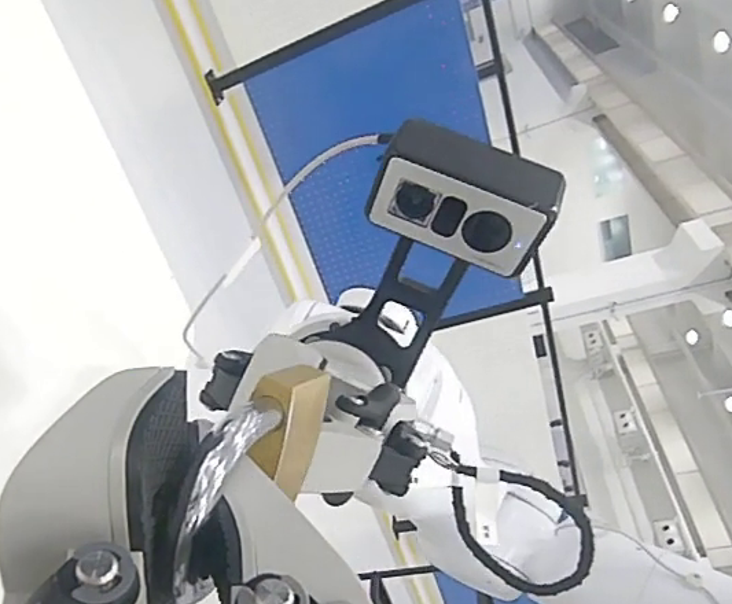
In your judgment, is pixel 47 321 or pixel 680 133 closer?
pixel 47 321

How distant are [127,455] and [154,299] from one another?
0.56m

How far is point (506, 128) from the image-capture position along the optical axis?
324.0 centimetres

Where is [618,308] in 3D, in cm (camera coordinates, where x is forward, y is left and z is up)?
(563.6, -189.4, -8.0)

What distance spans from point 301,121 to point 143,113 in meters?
0.98

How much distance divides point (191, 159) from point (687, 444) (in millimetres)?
4675

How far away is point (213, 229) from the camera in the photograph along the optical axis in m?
2.80

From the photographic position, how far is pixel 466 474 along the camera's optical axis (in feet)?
1.10

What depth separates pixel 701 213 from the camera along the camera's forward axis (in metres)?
6.02

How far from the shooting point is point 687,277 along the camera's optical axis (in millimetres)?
5556

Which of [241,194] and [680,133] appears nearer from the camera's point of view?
[241,194]

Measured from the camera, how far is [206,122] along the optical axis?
3.05 m

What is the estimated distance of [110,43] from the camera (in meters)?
2.25

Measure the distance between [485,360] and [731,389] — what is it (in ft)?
9.30

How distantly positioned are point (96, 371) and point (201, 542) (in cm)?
42.6

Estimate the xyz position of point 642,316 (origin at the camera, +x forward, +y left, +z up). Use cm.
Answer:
(623.6, -228.6, -15.9)

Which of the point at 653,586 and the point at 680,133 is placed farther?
the point at 680,133

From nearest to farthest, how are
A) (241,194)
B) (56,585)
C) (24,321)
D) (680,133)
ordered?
1. (56,585)
2. (24,321)
3. (241,194)
4. (680,133)

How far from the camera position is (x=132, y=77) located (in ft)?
7.74

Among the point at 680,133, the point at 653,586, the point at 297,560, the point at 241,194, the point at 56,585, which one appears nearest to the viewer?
the point at 56,585

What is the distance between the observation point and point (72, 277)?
49.5cm

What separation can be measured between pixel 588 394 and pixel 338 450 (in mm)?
6027

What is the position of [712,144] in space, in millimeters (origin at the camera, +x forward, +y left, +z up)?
(6260, -2729, 1216)
